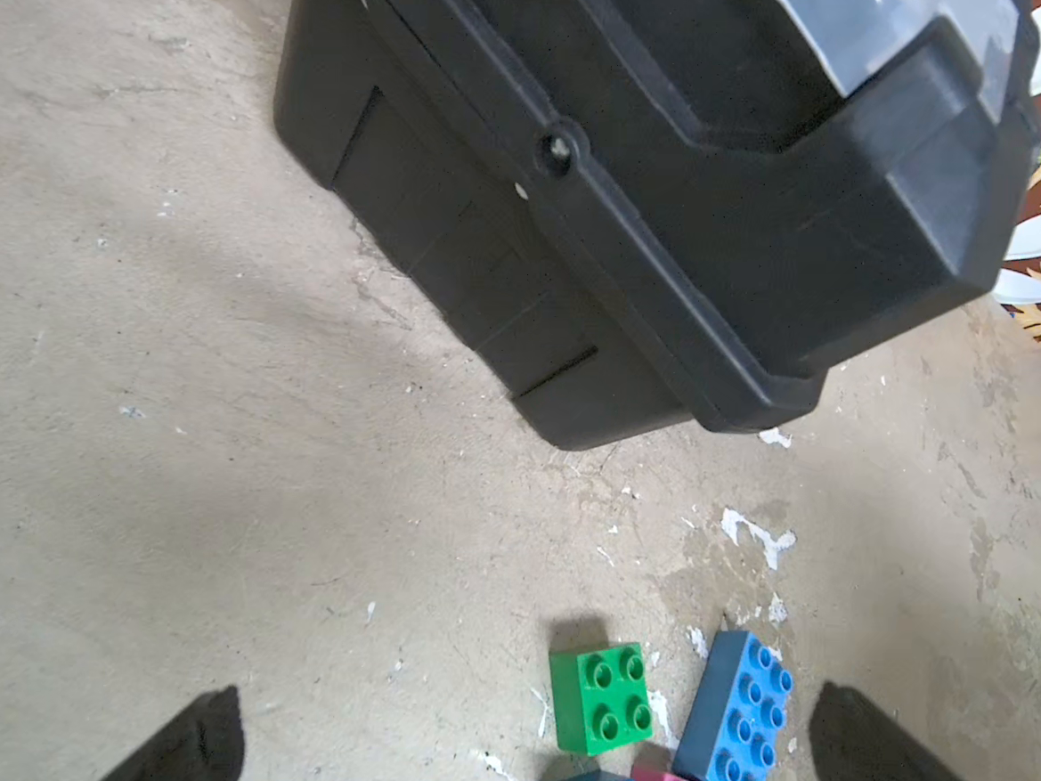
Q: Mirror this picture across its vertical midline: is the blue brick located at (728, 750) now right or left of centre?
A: left
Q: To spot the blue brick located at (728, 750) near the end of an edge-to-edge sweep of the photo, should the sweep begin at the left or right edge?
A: left
